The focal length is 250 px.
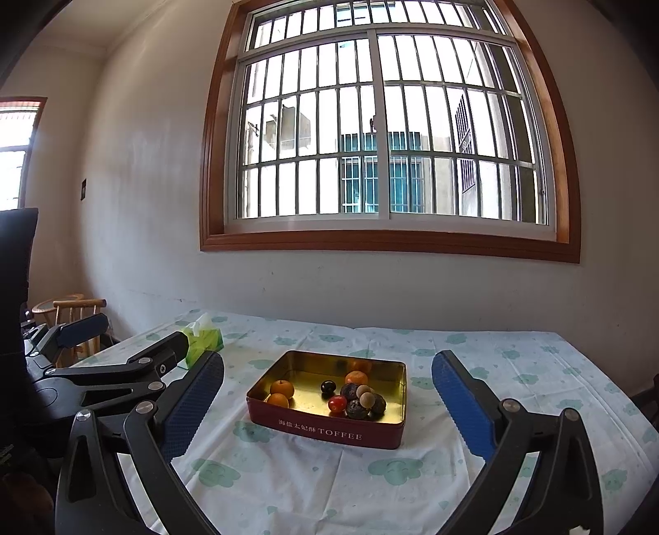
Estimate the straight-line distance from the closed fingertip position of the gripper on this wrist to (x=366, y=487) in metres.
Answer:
0.235

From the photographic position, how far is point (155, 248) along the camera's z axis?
112.9 centimetres

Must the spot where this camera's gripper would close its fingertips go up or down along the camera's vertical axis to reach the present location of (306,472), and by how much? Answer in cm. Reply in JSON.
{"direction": "down", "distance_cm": 20.5}

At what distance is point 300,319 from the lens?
93.1 cm

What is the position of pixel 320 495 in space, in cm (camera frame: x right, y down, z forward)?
(-0.9, 24.9, 21.4)

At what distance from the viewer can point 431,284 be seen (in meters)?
0.774

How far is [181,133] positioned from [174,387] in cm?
136.8

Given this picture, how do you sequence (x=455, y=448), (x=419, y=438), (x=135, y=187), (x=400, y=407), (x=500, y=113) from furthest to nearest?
(x=135, y=187)
(x=500, y=113)
(x=400, y=407)
(x=419, y=438)
(x=455, y=448)

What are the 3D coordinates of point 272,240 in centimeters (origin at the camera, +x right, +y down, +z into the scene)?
(-20.6, -14.6, 90.4)

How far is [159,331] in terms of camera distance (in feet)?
2.146

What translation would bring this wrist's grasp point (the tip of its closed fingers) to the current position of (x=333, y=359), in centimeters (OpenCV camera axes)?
(0.8, 11.6, 34.5)

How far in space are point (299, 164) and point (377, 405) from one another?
1.029 meters

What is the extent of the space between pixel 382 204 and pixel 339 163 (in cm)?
30.8

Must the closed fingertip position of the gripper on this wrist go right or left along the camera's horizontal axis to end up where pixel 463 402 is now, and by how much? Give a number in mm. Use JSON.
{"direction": "right", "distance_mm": 52}

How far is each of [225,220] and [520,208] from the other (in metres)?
1.312

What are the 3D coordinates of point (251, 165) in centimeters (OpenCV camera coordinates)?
(-38.3, -57.1, 112.8)

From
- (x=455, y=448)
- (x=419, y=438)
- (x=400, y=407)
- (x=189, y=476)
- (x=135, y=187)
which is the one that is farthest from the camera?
(x=135, y=187)

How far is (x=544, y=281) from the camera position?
64.4 cm

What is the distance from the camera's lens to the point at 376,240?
797 millimetres

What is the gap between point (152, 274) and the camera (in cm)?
117.0

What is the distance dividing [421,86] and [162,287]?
5.335 feet

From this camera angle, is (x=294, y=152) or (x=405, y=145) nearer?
(x=405, y=145)

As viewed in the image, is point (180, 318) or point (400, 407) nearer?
point (400, 407)

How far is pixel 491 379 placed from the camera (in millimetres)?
415

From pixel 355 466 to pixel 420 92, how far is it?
49.76 inches

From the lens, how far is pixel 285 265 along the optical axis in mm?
914

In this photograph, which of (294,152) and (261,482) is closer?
(261,482)
